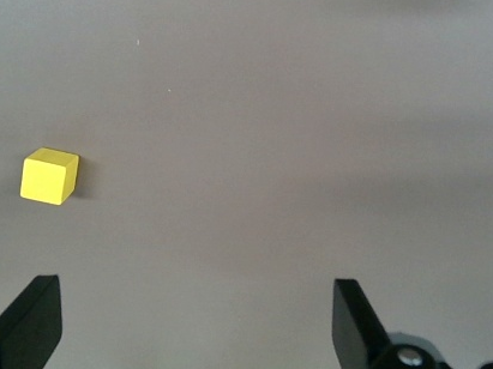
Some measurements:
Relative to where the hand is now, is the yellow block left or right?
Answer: Left
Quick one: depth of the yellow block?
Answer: 21.2 inches
